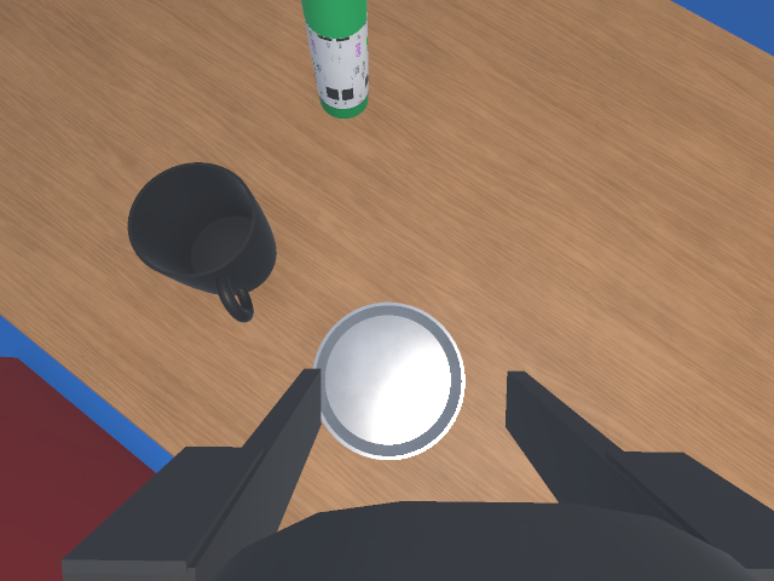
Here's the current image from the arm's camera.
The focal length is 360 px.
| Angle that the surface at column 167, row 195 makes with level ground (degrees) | 89 |
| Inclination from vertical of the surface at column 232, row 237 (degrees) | 90 |
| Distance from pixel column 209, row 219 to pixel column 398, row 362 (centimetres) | 22.5 |
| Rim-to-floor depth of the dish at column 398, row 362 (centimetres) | 1.6 |
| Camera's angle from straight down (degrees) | 14 |
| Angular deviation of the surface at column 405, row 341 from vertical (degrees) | 90 |
